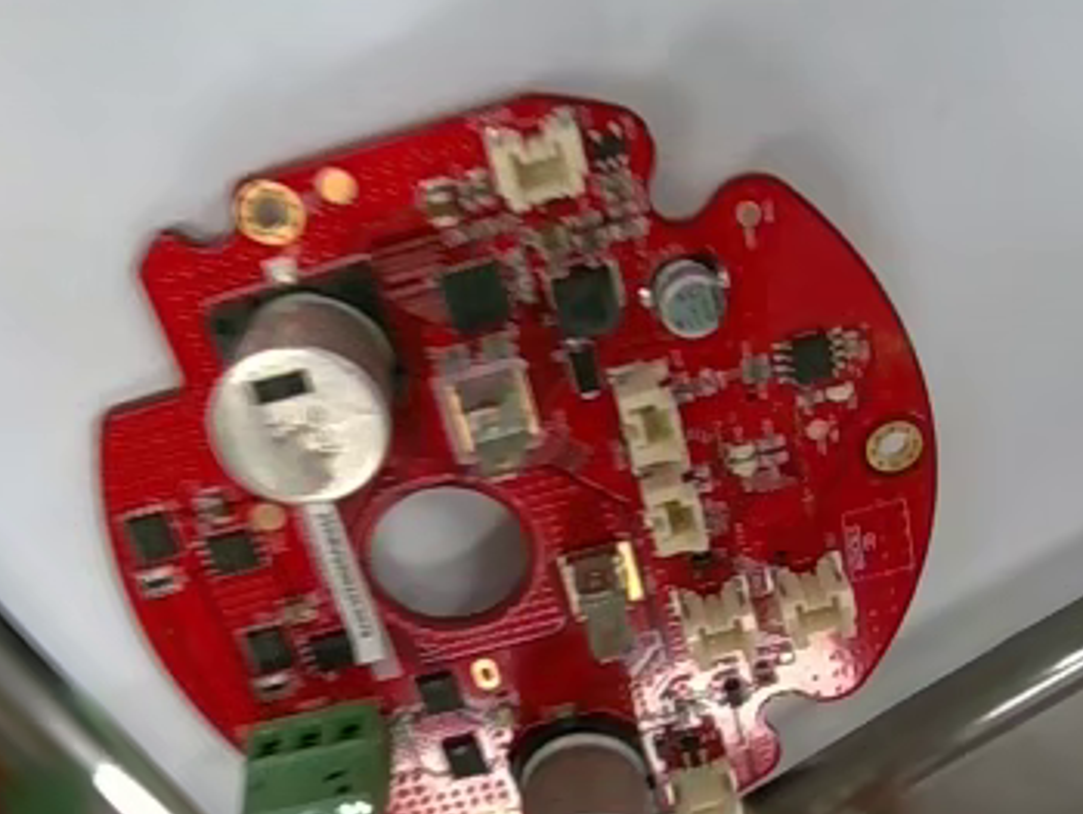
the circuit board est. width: 0.090 metres
